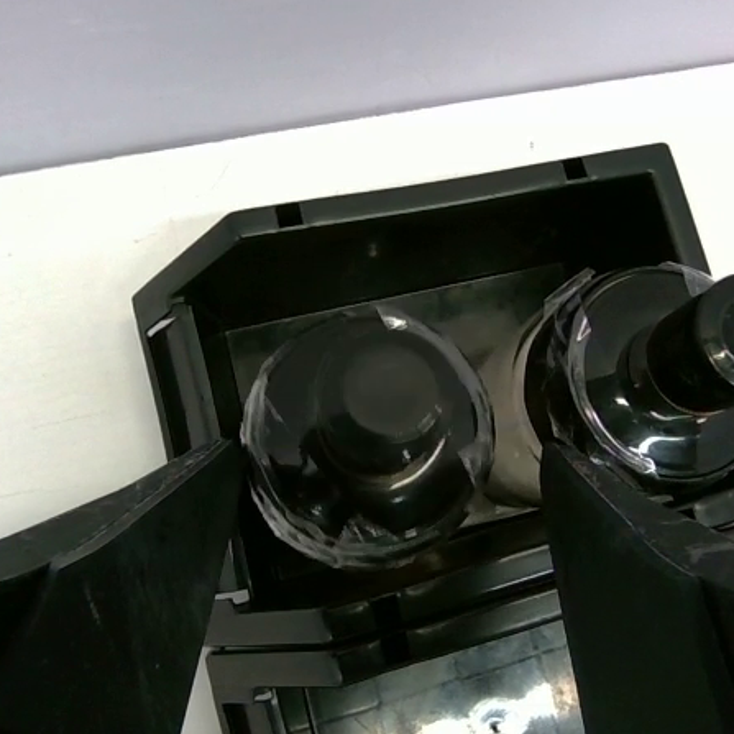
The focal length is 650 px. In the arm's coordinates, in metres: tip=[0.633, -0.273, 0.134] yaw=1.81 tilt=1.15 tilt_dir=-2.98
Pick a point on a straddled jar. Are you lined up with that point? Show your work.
Straddled jar: at (368, 421)
Spot straight below the gripper: (386, 458)
Gap right in the image ≈ -0.006 m
Gap up in the image ≈ 0.005 m
Image right, in the arm's axes = (cos(yaw), sin(yaw)) = (cos(1.81), sin(1.81)) = (-0.237, 0.972)
Image up, in the arm's axes = (-sin(yaw), cos(yaw)) = (-0.972, -0.237)
Move = gap right · image right + gap up · image up = -0.006 · (-0.237, 0.972) + 0.005 · (-0.972, -0.237) = (-0.003, -0.007) m
New position = tip + move = (0.633, -0.273) + (-0.003, -0.007) = (0.630, -0.280) m
Distance to move = √((-0.003)² + (-0.007)²) = 0.008 m
Lined up (within 0.02 m)? 0.008 < 0.02, so yes
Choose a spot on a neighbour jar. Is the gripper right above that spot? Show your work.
Neighbour jar: at (685, 371)
Spot straight below the gripper: (386, 458)
Gap right in the image ≈ 0.056 m
Gap up in the image ≈ 0.013 m
Image right, in the arm's axes = (cos(yaw), sin(yaw)) = (cos(1.81), sin(1.81)) = (-0.237, 0.972)
Image up, in the arm's axes = (-sin(yaw), cos(yaw)) = (-0.972, -0.237)
Move = gap right · image right + gap up · image up = 0.056 · (-0.237, 0.972) + 0.013 · (-0.972, -0.237) = (-0.026, 0.051) m
New position = tip + move = (0.633, -0.273) + (-0.026, 0.051) = (0.607, -0.222) m
Distance to move = √((-0.026)² + 0.051²) = 0.057 m
Lined up (within 0.02 m)? 0.057 ≥ 0.02, so no
